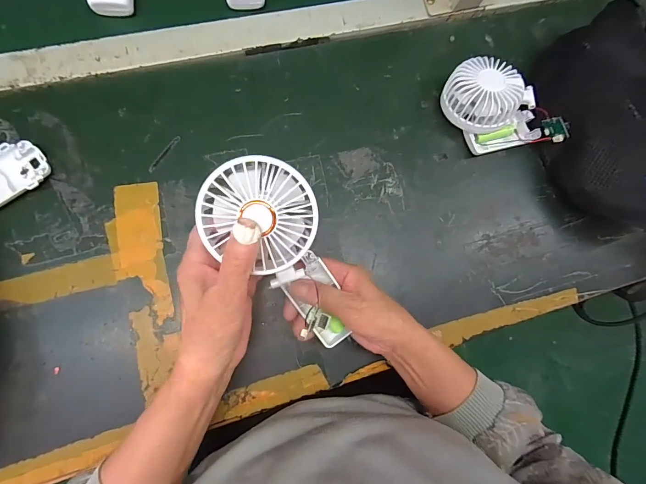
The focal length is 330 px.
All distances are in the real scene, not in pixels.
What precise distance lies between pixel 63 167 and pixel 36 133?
1.91 inches

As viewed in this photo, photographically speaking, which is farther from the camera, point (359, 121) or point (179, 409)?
point (359, 121)

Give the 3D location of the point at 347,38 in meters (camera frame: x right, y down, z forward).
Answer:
(0.031, -0.254, 0.415)

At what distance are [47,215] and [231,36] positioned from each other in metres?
0.282

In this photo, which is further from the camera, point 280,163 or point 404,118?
point 404,118

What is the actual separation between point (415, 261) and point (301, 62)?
27.9 centimetres

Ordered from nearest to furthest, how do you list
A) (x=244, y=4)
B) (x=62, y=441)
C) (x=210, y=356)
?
1. (x=210, y=356)
2. (x=62, y=441)
3. (x=244, y=4)

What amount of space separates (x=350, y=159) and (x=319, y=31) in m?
0.162

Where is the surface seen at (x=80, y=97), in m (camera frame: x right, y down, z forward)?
(-0.267, -0.159, 0.366)

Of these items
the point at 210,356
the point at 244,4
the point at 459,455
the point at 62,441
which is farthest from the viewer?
the point at 244,4

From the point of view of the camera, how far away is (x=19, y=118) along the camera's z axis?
1.159 feet

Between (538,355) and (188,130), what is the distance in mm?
1327

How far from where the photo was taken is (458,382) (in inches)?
12.46

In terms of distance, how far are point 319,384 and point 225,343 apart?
0.532 feet

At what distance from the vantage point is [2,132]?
1.152 ft

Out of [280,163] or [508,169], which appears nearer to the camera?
[280,163]

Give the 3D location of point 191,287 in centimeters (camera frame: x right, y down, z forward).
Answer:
(-9.7, 3.3, 24.3)

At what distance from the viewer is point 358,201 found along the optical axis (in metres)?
0.396

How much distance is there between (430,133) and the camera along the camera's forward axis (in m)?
0.418

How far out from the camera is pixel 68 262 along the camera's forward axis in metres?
0.346

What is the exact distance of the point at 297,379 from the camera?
35.8 cm

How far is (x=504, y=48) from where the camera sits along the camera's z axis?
44.2cm

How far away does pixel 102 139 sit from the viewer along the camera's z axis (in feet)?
1.198
